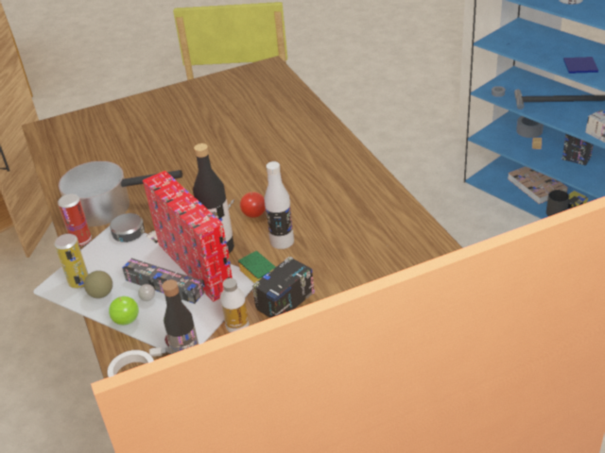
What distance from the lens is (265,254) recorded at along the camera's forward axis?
6.626 ft

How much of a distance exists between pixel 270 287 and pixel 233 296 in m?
0.096

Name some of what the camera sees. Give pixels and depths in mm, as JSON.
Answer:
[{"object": "can", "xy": [127, 227], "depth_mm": 2083}, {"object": "ball", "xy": [146, 293], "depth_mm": 1889}]

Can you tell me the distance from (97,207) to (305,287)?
2.063 feet

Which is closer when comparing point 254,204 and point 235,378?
point 235,378

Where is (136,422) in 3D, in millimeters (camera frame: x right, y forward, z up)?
(-221, 1092, -262)

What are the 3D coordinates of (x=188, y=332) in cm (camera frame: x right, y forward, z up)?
(-23.2, 166.2, -21.6)

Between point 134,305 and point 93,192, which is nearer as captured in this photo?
point 134,305

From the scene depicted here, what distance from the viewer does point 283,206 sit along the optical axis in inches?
76.87

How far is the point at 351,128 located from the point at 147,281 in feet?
7.192

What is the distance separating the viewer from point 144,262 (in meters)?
1.956

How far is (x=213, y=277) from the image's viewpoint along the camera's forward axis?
1.856 metres

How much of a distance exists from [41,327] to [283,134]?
4.183ft

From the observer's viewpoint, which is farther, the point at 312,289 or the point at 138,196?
the point at 138,196

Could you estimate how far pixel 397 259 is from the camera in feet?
6.459

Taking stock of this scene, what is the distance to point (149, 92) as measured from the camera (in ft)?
8.892

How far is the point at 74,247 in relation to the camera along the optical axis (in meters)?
1.897

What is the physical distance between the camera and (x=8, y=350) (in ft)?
9.723
